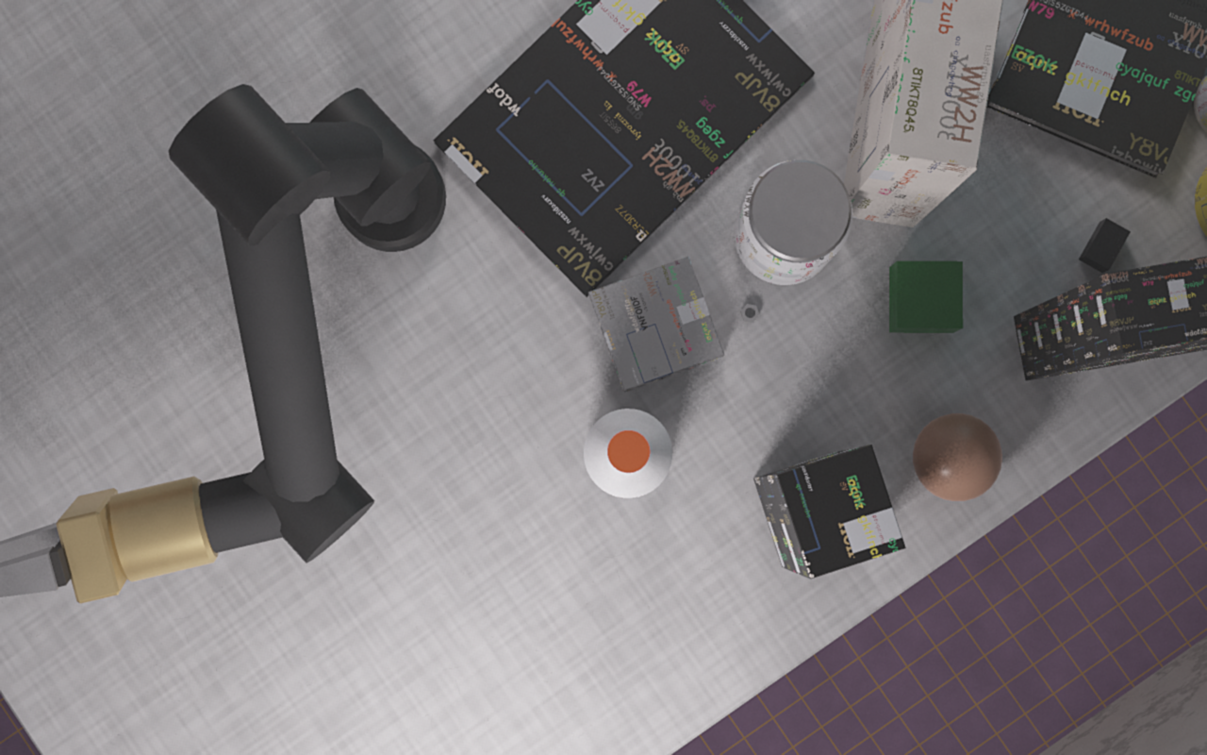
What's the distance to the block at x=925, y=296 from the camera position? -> 1.41m
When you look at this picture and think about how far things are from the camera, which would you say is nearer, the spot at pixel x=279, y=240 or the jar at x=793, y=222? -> the spot at pixel x=279, y=240
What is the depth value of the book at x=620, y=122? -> 1.45m
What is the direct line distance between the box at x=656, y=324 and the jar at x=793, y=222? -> 0.15m
